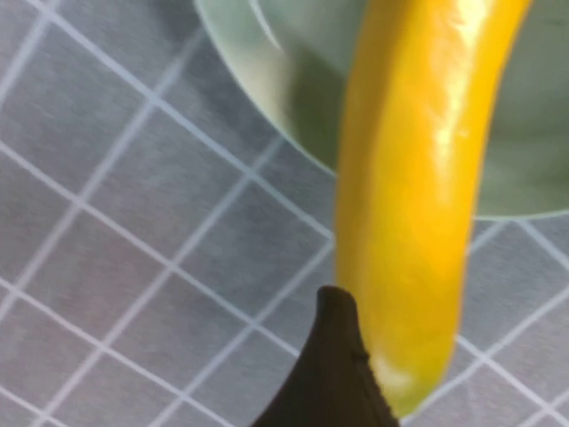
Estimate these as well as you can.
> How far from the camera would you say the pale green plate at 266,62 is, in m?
It's roughly 0.164 metres from the lens.
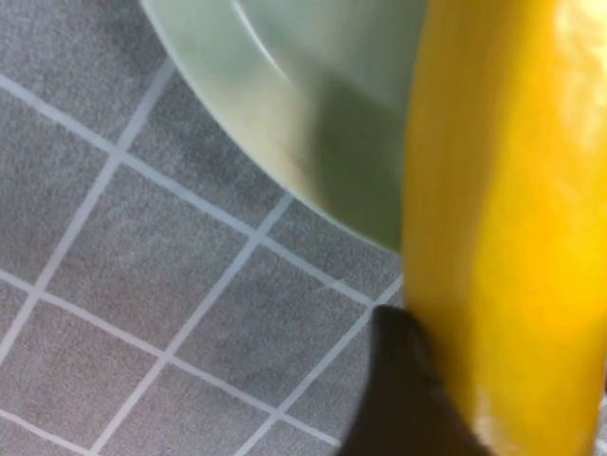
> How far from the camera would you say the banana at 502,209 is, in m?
It's roughly 0.084 metres from the lens.
